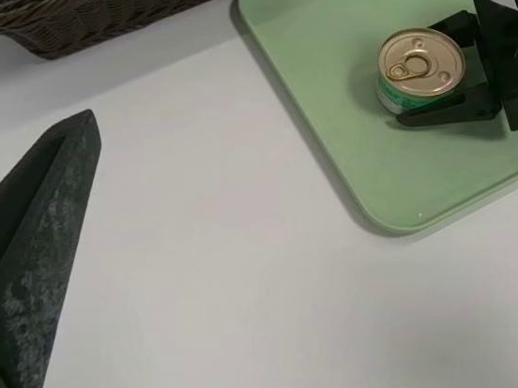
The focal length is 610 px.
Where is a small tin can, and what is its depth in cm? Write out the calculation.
Position in the image: (418, 51)
Edges: (379, 71), (464, 71)
Size in the image = 464 − 379 = 85 px
Physical size ≈ 6.4 cm
Depth = focal length × physical size ÷ size in the image = 610 × 6.4 ÷ 85 = 45.9 cm
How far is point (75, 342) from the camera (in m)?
0.402
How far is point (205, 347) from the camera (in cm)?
39.9
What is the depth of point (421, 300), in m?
0.411
